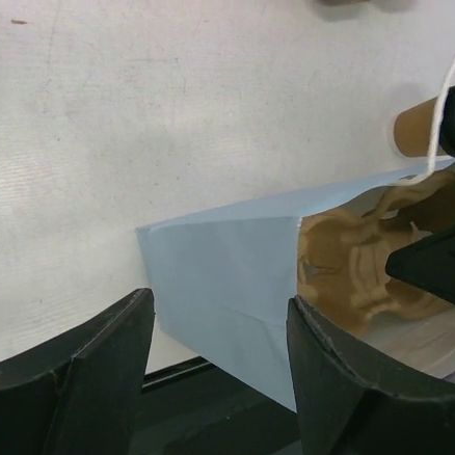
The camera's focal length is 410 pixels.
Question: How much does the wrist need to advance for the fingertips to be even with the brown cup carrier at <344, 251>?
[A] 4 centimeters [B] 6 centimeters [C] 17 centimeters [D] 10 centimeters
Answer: D

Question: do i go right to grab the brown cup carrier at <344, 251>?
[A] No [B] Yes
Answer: B

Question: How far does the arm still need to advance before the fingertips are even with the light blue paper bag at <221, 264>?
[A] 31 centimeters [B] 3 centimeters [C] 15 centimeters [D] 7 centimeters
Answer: D

